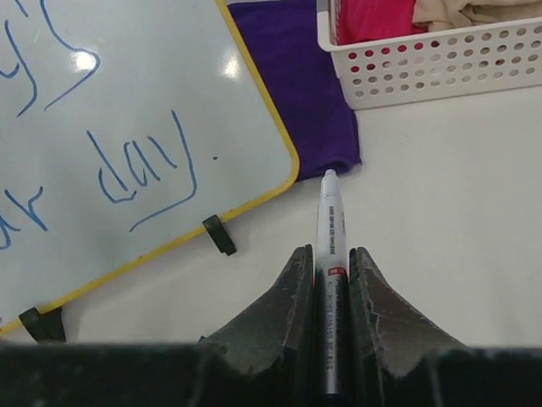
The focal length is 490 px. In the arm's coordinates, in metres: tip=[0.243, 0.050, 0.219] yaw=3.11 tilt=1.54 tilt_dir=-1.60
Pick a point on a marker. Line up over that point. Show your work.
Marker: pixel (331, 386)
Where the gripper would land: (332, 256)
Offset right in the image ~ 0.006 m
Offset up in the image ~ -0.049 m
Image right, in the arm's axes = (cos(yaw), sin(yaw)) = (cos(3.11), sin(3.11)) = (-1.000, 0.032)
Image up, in the arm's axes = (-sin(yaw), cos(yaw)) = (-0.032, -1.000)
Move = offset right * image right + offset up * image up = 0.006 * (-1.000, 0.032) + (-0.049) * (-0.032, -1.000) = (-0.004, 0.049) m
Goal = tip + move = (0.243, 0.050) + (-0.004, 0.049) = (0.239, 0.099) m
Distance to move = sqrt((-0.004)**2 + 0.049**2) = 0.049 m
Lined up before the move (within 0.02 m)? 0.049 >= 0.02, so no
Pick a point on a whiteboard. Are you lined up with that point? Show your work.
Whiteboard: pixel (76, 131)
Where the gripper would land: (332, 256)
Offset right in the image ~ -0.213 m
Offset up in the image ~ 0.184 m
Image right, in the arm's axes = (cos(yaw), sin(yaw)) = (cos(3.11), sin(3.11)) = (-1.000, 0.032)
Image up, in the arm's axes = (-sin(yaw), cos(yaw)) = (-0.032, -1.000)
Move = offset right * image right + offset up * image up = -0.213 * (-1.000, 0.032) + 0.184 * (-0.032, -1.000) = (0.207, -0.191) m
Goal = tip + move = (0.243, 0.050) + (0.207, -0.191) = (0.450, -0.141) m
Distance to move = sqrt(0.207**2 + (-0.191)**2) = 0.282 m
Lined up (within 0.02 m)? 0.282 >= 0.02, so no
